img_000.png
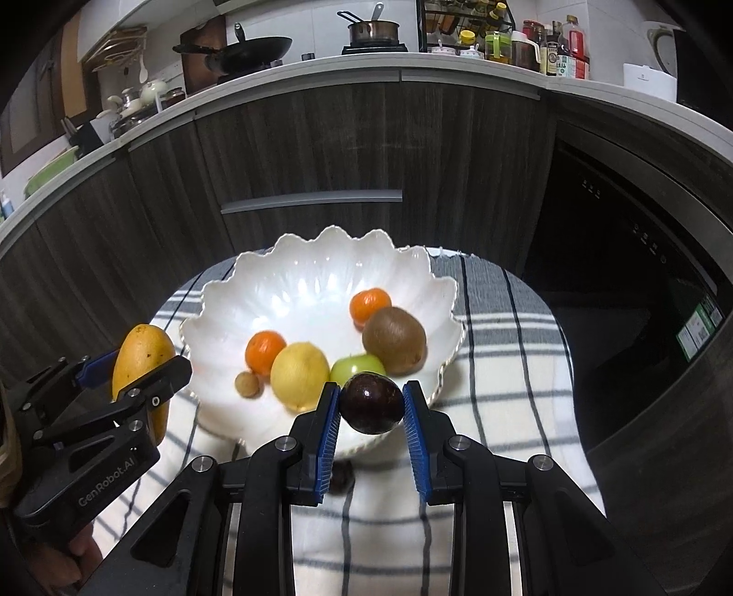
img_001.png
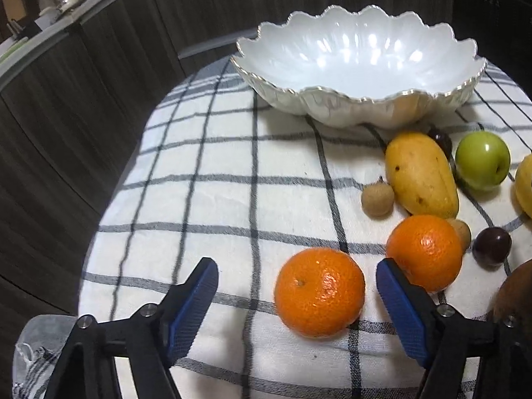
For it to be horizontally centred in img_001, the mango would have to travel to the left.
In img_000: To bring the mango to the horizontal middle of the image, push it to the right.
